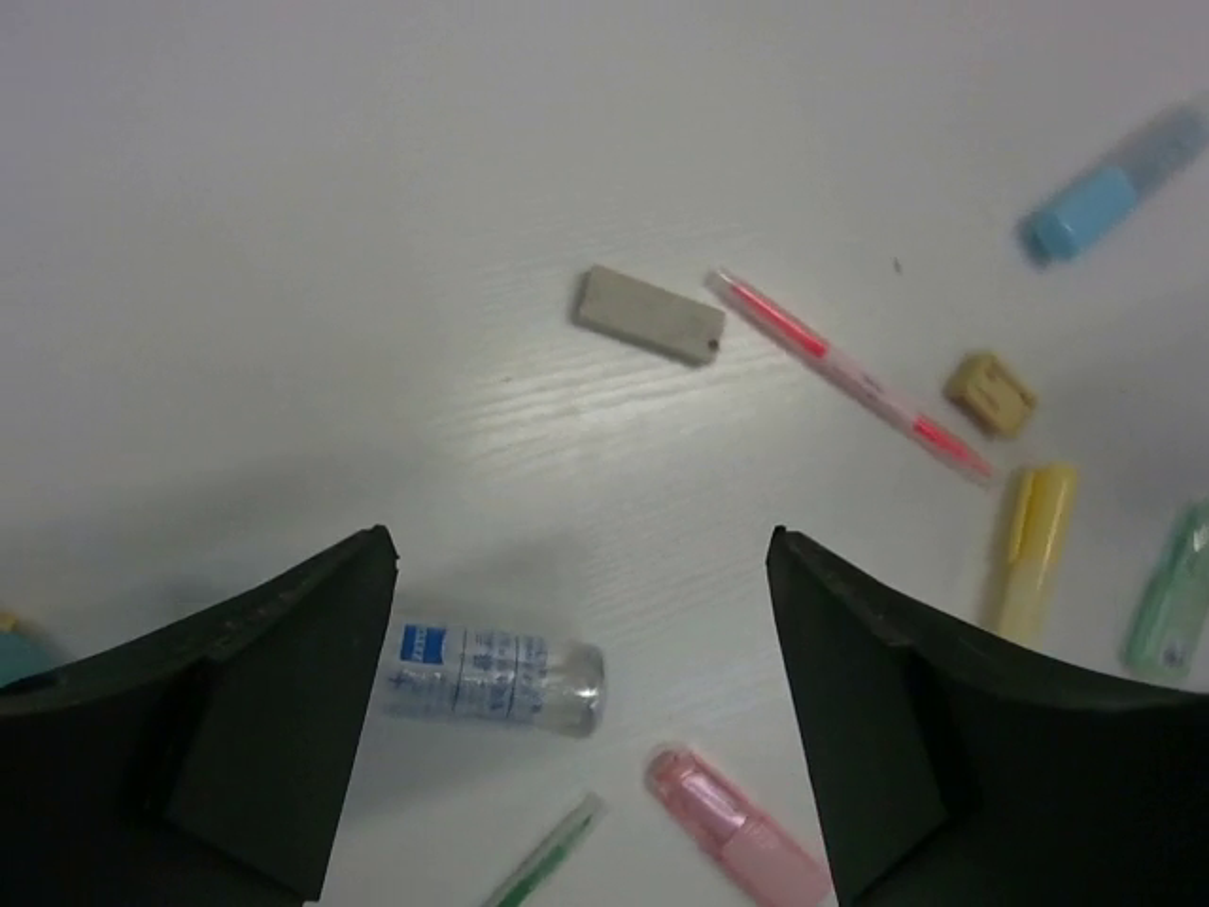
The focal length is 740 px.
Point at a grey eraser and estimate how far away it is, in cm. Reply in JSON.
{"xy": [648, 312], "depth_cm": 27.6}
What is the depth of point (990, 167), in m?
0.320
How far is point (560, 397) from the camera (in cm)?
27.4
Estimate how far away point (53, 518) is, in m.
0.236
